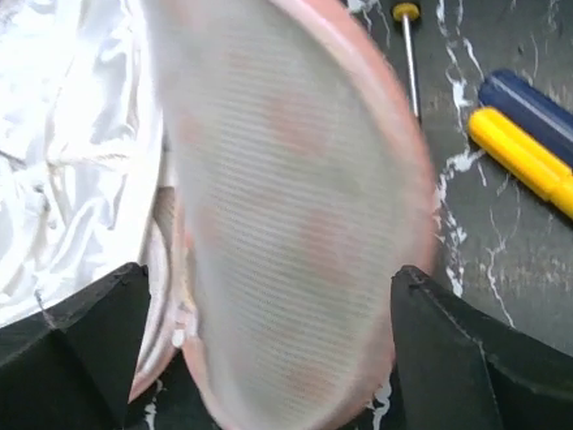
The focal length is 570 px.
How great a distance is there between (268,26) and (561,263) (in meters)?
0.18

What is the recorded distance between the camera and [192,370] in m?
0.30

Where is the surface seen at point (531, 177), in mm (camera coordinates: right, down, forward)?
(119, -18, 271)

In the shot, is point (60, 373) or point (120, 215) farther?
point (120, 215)

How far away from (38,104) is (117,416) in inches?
10.53

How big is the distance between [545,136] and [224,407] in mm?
200

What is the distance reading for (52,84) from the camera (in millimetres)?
339

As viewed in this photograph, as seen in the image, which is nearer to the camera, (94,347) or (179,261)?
(94,347)

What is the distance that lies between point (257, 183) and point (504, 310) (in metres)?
0.14

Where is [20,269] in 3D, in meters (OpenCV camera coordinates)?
(-0.153, 0.031, 0.326)

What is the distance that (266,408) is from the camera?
0.23m

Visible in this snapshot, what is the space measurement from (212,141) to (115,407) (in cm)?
11.7

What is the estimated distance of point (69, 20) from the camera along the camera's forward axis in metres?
0.34

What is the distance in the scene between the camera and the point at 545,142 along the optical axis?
0.893ft

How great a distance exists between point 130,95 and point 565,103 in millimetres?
237

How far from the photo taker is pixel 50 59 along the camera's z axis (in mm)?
342

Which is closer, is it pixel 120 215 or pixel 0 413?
pixel 0 413

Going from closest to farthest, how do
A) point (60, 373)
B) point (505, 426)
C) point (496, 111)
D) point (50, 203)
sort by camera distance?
point (505, 426), point (60, 373), point (496, 111), point (50, 203)

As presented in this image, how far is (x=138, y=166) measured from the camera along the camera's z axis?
0.32 metres

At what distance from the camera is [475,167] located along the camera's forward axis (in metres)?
0.29

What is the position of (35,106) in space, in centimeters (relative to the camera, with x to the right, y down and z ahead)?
(-15.0, -6.5, 33.9)

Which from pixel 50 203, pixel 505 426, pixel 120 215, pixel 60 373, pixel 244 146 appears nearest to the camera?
pixel 505 426

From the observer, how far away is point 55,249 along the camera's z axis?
328 millimetres
